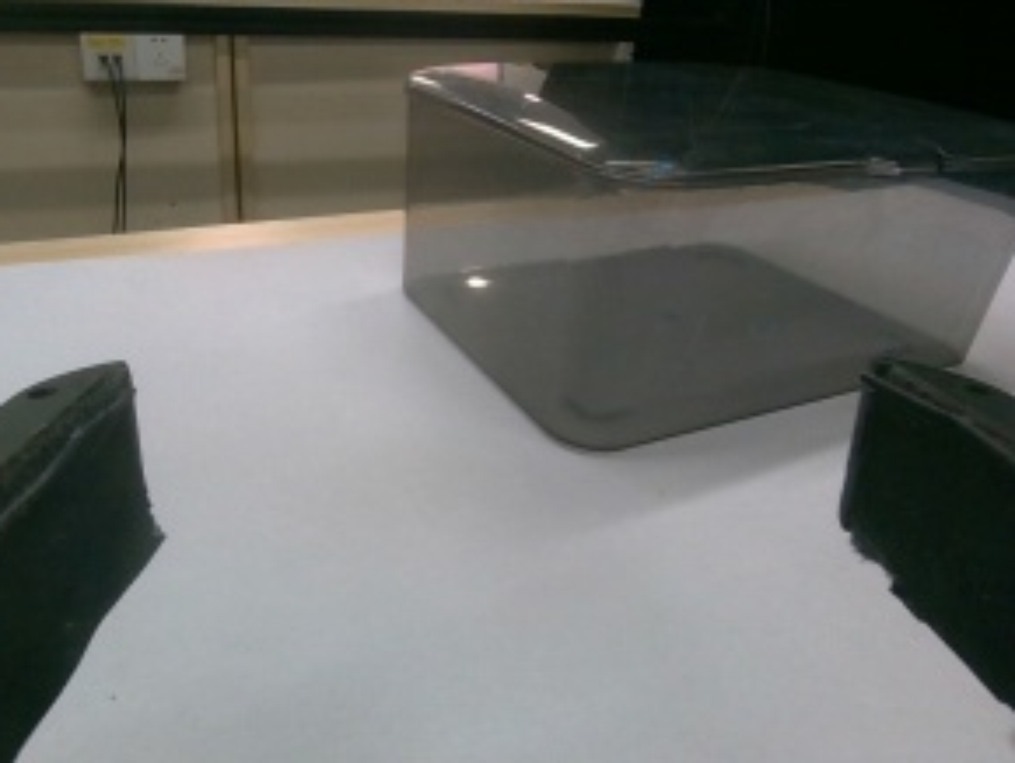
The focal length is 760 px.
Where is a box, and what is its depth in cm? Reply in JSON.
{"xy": [701, 232], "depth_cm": 23.4}
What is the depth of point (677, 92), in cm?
31.9
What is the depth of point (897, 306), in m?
0.299
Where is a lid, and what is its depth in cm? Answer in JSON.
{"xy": [656, 124], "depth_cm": 26.0}
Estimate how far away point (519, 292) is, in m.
0.274
